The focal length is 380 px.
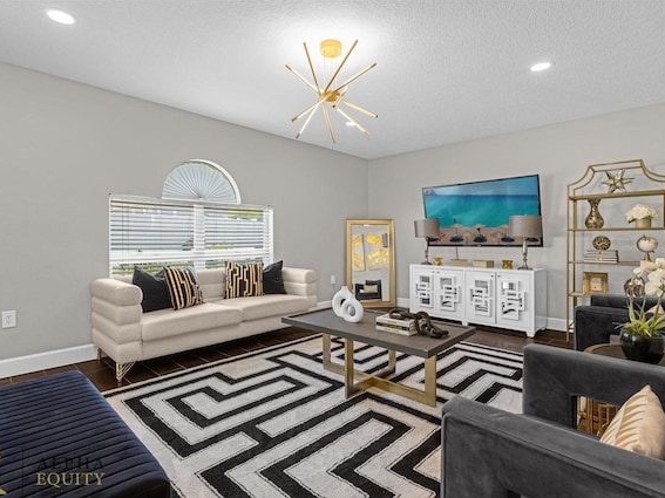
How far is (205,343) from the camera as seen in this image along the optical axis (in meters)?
3.37

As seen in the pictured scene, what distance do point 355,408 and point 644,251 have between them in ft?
10.9

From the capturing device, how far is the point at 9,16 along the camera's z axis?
2.36 m

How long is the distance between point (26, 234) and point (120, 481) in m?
2.89

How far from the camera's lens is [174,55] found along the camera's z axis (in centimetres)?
282

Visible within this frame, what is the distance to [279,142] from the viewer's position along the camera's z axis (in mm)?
5044

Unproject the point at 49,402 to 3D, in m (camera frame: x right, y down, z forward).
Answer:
(-1.17, 0.63, 1.55)

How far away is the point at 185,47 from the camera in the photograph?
270 centimetres

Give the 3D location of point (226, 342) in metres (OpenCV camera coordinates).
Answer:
(-1.11, 0.98, 3.93)

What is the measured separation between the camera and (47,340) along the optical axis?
3.21 metres

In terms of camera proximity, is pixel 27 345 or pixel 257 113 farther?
pixel 257 113

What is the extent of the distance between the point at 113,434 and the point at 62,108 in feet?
10.2

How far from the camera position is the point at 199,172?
439 centimetres

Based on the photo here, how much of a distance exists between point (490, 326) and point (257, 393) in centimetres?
322

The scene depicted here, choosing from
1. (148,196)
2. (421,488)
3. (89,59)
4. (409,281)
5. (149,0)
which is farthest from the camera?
(409,281)

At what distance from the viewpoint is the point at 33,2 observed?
2.22m

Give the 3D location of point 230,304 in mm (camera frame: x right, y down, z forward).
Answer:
(-1030, 556, 3790)

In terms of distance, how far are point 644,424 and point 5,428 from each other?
2037mm

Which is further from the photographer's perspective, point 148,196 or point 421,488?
point 148,196

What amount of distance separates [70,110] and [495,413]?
3934mm

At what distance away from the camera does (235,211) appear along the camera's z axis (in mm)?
4686

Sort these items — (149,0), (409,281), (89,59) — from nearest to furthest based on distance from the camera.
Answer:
(149,0) → (89,59) → (409,281)
